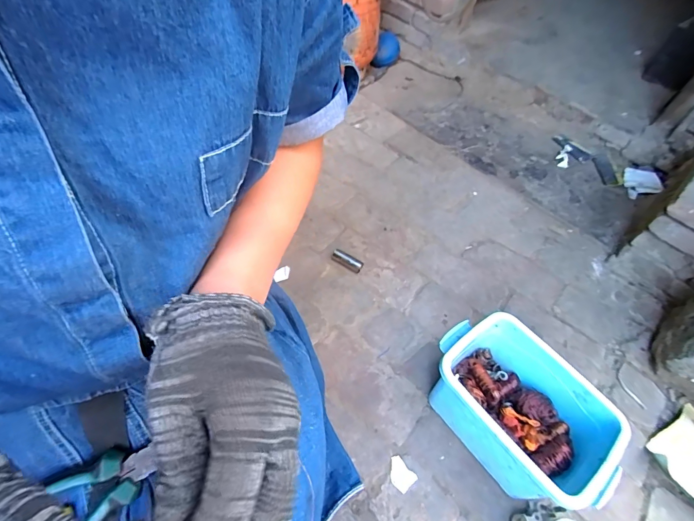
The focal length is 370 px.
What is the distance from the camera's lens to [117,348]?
0.708 ft

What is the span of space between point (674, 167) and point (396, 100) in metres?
0.859

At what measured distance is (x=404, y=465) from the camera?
632mm

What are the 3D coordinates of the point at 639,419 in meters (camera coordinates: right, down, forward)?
(0.559, 0.304, 0.703)

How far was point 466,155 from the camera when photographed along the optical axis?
45.66 inches

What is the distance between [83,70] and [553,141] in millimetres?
1331

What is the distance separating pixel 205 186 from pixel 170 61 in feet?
0.202

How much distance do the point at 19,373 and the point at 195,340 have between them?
11.7 centimetres

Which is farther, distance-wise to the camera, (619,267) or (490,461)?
(619,267)

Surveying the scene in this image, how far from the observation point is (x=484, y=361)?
71.6 cm

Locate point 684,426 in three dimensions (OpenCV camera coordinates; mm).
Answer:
(625, 308, 681)

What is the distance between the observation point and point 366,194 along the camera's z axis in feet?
3.451

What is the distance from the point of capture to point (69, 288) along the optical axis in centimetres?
17.3

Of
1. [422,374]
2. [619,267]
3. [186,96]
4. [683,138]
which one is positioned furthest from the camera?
[683,138]

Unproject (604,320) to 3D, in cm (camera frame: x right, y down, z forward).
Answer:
(57.9, 13.5, 82.6)

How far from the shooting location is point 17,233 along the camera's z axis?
156 millimetres

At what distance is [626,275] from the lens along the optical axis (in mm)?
909

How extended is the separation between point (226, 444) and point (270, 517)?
4.1cm

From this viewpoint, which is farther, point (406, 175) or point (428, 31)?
point (428, 31)

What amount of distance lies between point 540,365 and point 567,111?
99.2 cm

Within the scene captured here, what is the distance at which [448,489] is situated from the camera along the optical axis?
615 mm

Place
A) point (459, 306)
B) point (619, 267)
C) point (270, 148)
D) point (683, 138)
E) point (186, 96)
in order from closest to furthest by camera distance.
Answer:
point (186, 96), point (270, 148), point (459, 306), point (619, 267), point (683, 138)

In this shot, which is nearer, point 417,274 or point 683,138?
point 417,274
